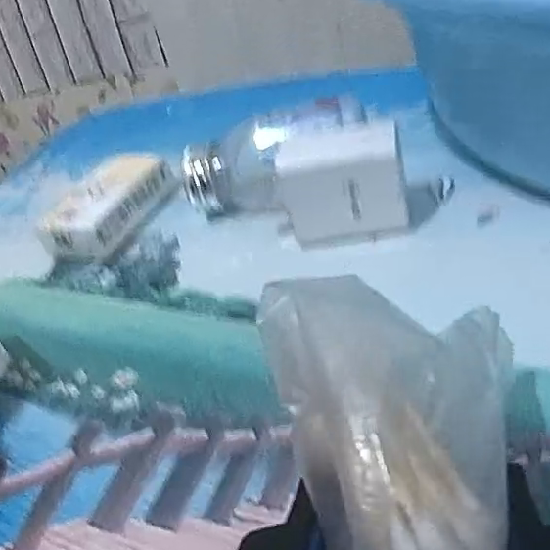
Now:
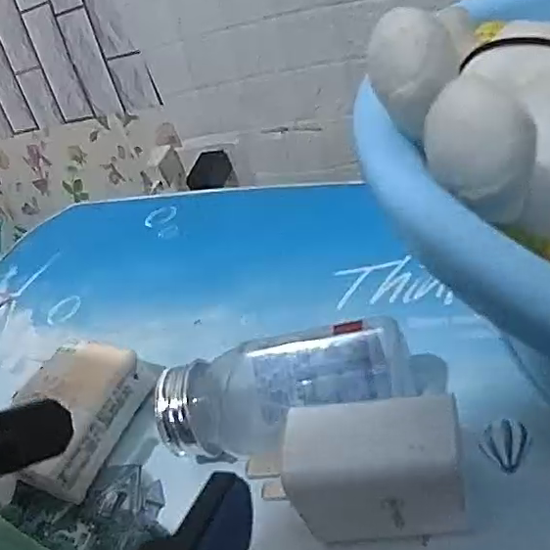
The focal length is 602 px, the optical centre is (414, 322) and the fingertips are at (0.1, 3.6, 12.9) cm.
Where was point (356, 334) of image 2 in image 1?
[332, 108]
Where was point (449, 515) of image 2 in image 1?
[393, 205]
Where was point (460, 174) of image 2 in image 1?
out of view
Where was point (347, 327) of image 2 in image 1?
[326, 105]
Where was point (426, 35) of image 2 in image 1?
out of view
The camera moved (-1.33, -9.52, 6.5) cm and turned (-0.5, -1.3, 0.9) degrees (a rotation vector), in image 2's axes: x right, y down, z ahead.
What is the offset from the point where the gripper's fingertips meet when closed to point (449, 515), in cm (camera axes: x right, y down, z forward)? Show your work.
Match in image 1: (393, 205)
Lens distortion: small
With the camera's turn undone = (393, 205) rotated by (0.5, 1.3, -0.9) degrees = (405, 200)
Disparity in y = 200 - 515 = -315 px
Pixels from centre = 200 - 322 = -122 px
Depth = (focal length * move down - pixels from centre * move ahead) / disparity = (602 * (-9.52) - (-122) * 6.5) / (-315) = (-5731.04 - (-793)) / (-315) = -4938.04 / (-315) = 15.7 cm
Right of the camera ≈ 0.9 cm
Down from the camera ≈ 5.2 cm
Offset = (right, down, depth) - fingertips = (0.9, 5.2, 15.7) - (0.1, 3.6, 12.9) = (0.8, 1.6, 2.8) cm
Between the fingers? no
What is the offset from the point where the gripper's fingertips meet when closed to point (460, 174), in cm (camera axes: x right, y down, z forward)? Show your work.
Match in image 1: out of view, so can't triangulate
Depth by eye ≈ 11.0 cm
Right of the camera = (x - centre x) * depth / focal length = (460 - 414) * 11.0 / 602 = 0.8 cm
Down from the camera = (y - centre y) * depth / focal length = (174 - 322) * 11.0 / 602 = -2.7 cm
Offset = (right, down, depth) - fingertips = (0.8, -2.7, 11.0) - (0.1, 3.6, 12.9) = (0.7, -6.3, -1.9) cm
Between the fingers? no
